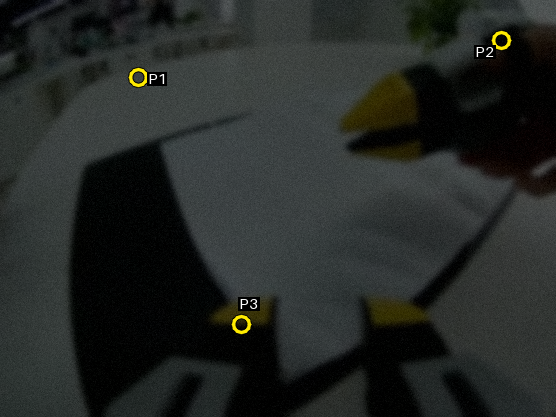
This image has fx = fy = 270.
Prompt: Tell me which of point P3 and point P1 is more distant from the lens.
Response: Point P1

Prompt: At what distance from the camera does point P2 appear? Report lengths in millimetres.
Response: 91 mm

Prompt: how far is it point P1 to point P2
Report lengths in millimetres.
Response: 845 mm

